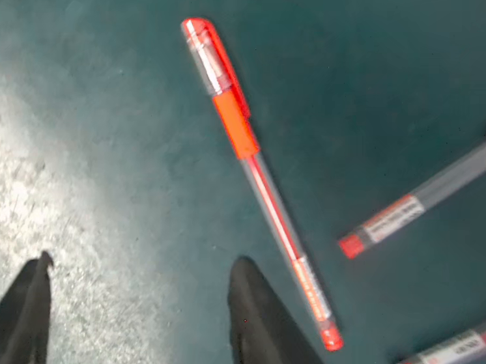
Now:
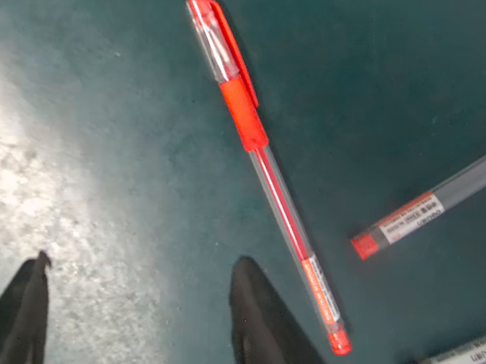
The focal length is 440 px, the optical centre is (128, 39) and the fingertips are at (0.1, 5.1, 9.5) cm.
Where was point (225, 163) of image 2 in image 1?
[220, 170]
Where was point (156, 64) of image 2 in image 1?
[154, 80]
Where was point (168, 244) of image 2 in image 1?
[168, 249]
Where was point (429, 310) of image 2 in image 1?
[415, 305]
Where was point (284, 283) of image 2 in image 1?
[279, 283]
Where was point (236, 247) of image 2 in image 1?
[233, 249]
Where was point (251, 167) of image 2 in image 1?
[244, 173]
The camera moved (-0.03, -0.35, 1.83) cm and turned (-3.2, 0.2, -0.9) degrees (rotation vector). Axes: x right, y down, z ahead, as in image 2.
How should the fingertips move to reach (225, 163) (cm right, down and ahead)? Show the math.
In image 1: (220, 170)
Lens distortion: small
With the camera's turn undone = (220, 170) rotated by (3.2, -0.2, 0.9) degrees = (215, 145)
Disparity in y = 145 − 163 = -18 px
Pixels from centre = 145 − 39 = 106 px
Depth = (focal length × move down − pixels from centre × move ahead) ÷ disparity = (440 × (-0.35) − 106 × 1.83) ÷ (-18) = (-154 − 193.98) ÷ (-18) = -347.98 ÷ (-18) = 19.3 cm
Right of the camera ≈ 4.3 cm
Down from the camera ≈ 5.1 cm
From the fingertips = (right, down, depth) − fingertips = (4.3, 5.1, 19.3) − (0.1, 5.1, 9.5) = (4.2, 0.0, 9.8) cm
Between the fingers? no
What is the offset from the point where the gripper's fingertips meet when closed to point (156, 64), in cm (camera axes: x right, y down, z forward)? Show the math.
In image 1: (154, 80)
Lens distortion: small
With the camera's turn undone = (154, 80) rotated by (3.2, -0.2, 0.9) degrees = (152, 56)
Disparity in y = 56 − 64 = -8 px, too small to triangulate
Estimated depth ≈ 19.9 cm
Right of the camera = (x − centre x) × depth ÷ focal length = (156 − 128) × 19.9 ÷ 440 = 1.3 cm
Down from the camera = (y − centre y) × depth ÷ focal length = (64 − 39) × 19.9 ÷ 440 = 1.1 cm
From the fingertips = (right, down, depth) − fingertips = (1.3, 1.1, 19.9) − (0.1, 5.1, 9.5) = (1.2, -4.0, 10.4) cm
Between the fingers? no
